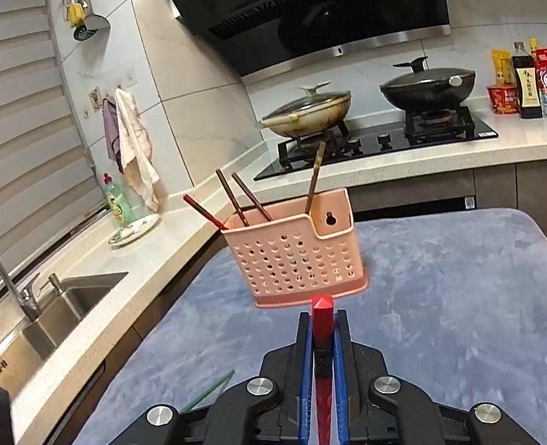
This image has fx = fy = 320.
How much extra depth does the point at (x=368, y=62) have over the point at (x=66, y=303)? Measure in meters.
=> Approx. 0.337 m
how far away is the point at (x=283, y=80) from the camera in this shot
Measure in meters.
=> Approx. 1.341 m
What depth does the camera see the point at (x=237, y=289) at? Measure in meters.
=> Approx. 0.599 m
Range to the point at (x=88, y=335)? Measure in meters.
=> Approx. 0.518 m
